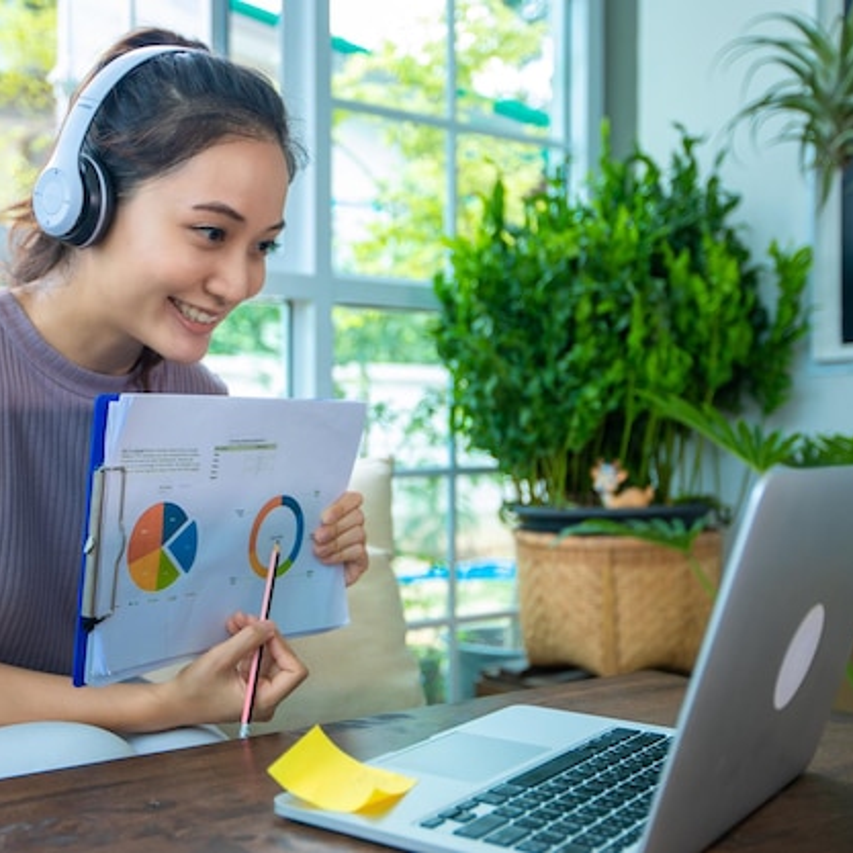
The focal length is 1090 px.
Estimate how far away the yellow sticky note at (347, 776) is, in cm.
73.0
